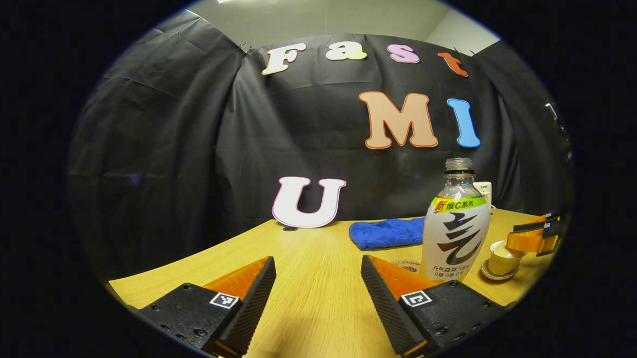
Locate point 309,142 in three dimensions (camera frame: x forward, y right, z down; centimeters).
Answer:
(75.4, -4.0, -18.9)

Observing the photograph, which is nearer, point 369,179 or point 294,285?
point 294,285

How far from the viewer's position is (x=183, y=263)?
0.747 ft

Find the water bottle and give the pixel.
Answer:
(455,222)

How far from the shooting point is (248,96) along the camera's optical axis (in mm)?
749

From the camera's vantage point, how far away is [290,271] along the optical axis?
0.896 ft

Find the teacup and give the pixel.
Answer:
(501, 259)

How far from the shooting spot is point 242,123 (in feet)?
2.431

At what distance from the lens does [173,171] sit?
1.587 feet

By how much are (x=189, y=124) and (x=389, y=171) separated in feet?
2.933

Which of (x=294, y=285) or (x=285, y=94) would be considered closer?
(x=294, y=285)

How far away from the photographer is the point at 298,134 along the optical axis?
30.00 inches

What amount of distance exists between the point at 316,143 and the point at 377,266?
0.687 meters

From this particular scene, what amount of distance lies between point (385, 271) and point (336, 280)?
175 mm

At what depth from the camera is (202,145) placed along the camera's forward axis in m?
0.608

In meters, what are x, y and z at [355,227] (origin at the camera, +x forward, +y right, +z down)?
(0.495, 0.112, 0.166)

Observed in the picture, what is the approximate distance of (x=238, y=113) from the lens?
72.7 centimetres

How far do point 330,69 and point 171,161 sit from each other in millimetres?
885
